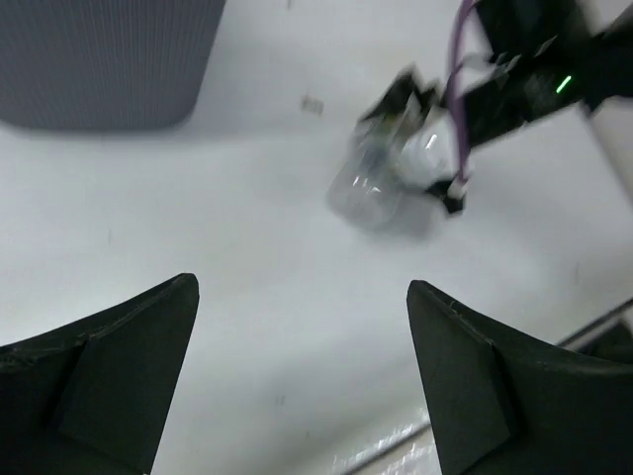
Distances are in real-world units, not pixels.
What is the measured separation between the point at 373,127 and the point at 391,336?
221 millimetres

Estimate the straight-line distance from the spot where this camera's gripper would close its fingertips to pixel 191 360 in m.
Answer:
0.222

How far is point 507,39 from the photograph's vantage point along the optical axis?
12.05 inches

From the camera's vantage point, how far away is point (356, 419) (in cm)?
36.7

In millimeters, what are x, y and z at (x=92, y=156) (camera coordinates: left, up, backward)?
(203, 76, -349)

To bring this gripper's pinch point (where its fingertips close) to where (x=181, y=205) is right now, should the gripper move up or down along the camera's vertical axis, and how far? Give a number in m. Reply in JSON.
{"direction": "up", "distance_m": 0.050}

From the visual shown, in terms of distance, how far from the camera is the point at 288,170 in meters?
0.422

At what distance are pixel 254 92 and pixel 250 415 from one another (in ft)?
1.095

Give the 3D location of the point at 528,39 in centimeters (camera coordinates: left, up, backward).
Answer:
(-16.4, 15.6, -29.8)

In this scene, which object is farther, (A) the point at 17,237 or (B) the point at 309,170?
(B) the point at 309,170

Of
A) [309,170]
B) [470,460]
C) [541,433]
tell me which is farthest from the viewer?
[309,170]

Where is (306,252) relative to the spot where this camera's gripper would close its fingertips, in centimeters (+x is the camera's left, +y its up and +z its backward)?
(0.5, 0.5, -25.0)

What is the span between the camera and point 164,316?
0.119m

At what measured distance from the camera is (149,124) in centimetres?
37.3

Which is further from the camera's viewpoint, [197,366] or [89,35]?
[197,366]

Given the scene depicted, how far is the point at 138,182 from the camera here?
1.173ft

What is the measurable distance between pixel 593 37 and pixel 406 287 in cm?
27.2

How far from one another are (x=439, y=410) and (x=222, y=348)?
264mm

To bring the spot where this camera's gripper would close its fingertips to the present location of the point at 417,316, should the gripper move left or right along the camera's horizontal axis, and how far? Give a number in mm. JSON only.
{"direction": "right", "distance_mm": 41}

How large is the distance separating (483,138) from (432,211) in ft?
0.473

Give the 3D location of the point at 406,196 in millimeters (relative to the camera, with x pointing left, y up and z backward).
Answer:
(-110, 54, -474)

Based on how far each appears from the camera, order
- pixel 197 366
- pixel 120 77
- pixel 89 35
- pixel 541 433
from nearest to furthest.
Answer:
pixel 541 433
pixel 89 35
pixel 120 77
pixel 197 366

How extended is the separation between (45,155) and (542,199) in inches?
24.34

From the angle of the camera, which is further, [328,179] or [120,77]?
[328,179]

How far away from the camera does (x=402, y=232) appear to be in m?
0.454

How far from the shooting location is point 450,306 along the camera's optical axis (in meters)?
0.109

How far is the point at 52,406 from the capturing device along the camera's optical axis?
7.0 cm
